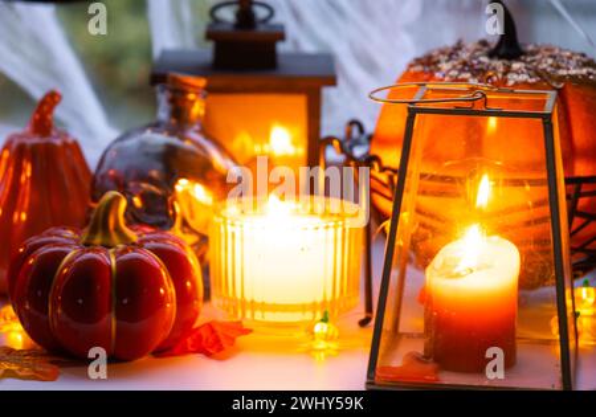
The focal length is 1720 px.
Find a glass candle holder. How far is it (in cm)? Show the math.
Pixel: (286, 260)
Opposite edges: (211, 268), (360, 252)
Size in the image = sqrt((360 - 211)**2 + (268 - 252)**2) = 150 px
Real size ~ 9.8 cm
Distance from the camera = focal length * real size / size in the image = 1720 * 9.8 / 150 = 112.4 cm
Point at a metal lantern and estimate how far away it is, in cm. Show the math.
Pixel: (481, 248)
Opposite edges: (473, 385), (481, 86)
Size in the image = sqrt((481 - 473)**2 + (385 - 86)**2) = 299 px
Real size ~ 18.0 cm
Distance from the camera = focal length * real size / size in the image = 1720 * 18.0 / 299 = 103.5 cm
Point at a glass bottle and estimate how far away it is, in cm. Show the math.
Pixel: (170, 166)
Opposite edges: (166, 229), (175, 74)
Size in the image = sqrt((175 - 166)**2 + (229 - 74)**2) = 155 px
Real size ~ 11.1 cm
Distance from the camera = focal length * real size / size in the image = 1720 * 11.1 / 155 = 123.2 cm
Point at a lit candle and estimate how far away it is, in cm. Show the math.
Pixel: (473, 298)
Opposite edges: (462, 370), (489, 179)
Size in the image = sqrt((489 - 462)**2 + (370 - 179)**2) = 193 px
Real size ~ 11.5 cm
Distance from the camera = focal length * real size / size in the image = 1720 * 11.5 / 193 = 102.5 cm
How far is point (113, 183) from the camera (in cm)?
122.4
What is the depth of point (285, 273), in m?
1.122
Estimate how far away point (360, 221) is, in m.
1.148
